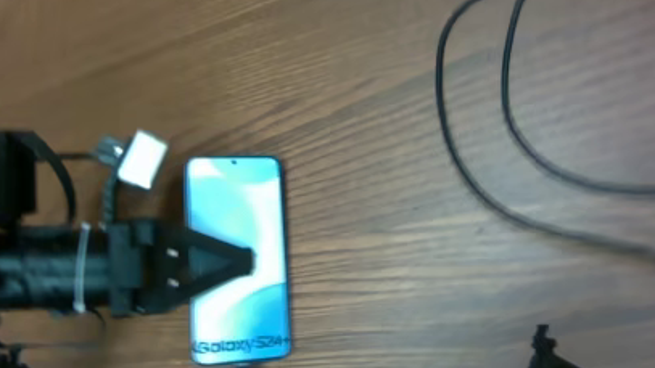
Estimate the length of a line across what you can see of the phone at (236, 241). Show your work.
True span ≈ 16.3 cm
Opposite edges: (233, 156), (241, 361)
Span in pixels = √((241 − 233)² + (361 − 156)²) = 205 px
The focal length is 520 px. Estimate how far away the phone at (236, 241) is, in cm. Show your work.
Depth = focal length × true span / span in pixels = 520 × 16.3 / 205 = 41.3 cm
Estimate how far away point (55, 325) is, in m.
0.507
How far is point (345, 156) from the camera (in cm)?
41.4
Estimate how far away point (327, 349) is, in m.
0.397
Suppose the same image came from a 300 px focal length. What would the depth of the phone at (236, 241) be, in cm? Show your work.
Depth = focal length × true span / span in pixels = 300 × 16.3 / 205 = 23.9 cm
